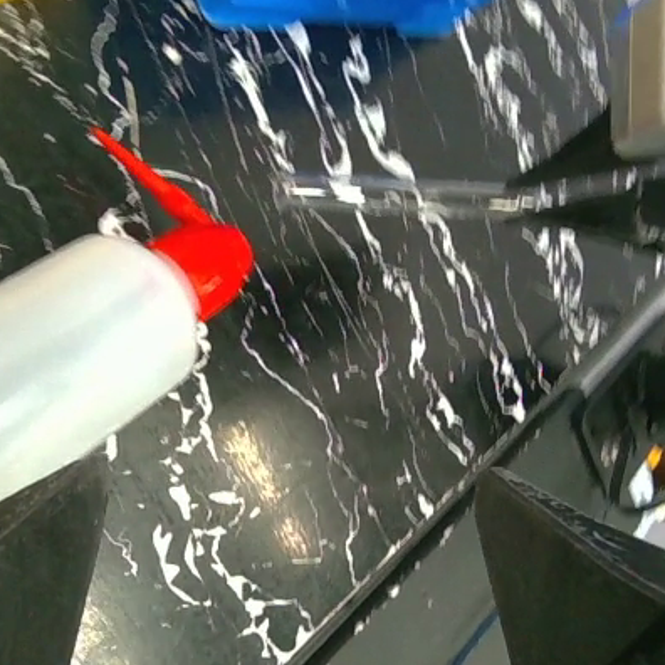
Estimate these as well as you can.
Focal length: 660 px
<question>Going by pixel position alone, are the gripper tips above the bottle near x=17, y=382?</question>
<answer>No.</answer>
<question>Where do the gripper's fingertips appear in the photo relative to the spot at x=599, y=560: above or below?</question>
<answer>The gripper's fingertips appear above the spot at x=599, y=560 in the photo.</answer>
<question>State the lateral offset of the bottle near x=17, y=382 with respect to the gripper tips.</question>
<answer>About 7.7 cm to the left.</answer>
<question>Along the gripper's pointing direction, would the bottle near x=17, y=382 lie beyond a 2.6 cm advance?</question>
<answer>yes</answer>
